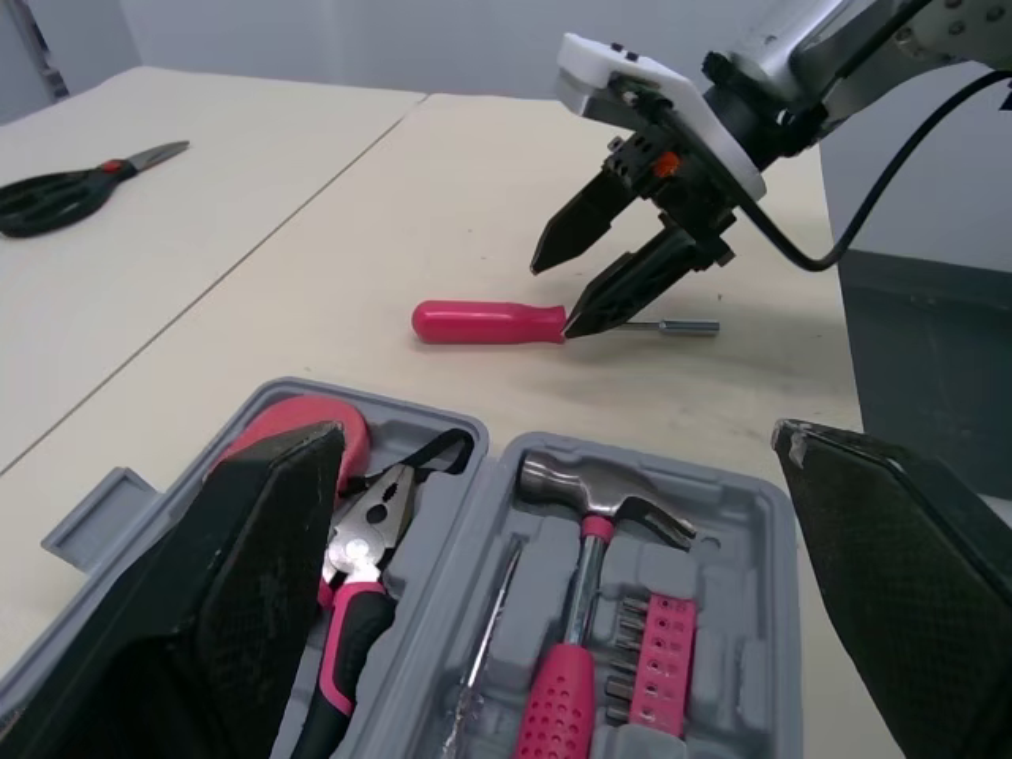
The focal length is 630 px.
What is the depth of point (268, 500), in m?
0.070
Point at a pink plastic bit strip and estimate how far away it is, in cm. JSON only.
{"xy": [666, 655], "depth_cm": 20.3}
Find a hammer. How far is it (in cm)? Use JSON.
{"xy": [603, 490], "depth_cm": 25.1}
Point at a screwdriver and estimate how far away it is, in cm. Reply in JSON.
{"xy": [465, 323], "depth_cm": 33.8}
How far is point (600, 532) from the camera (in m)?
0.239
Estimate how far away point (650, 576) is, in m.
0.223
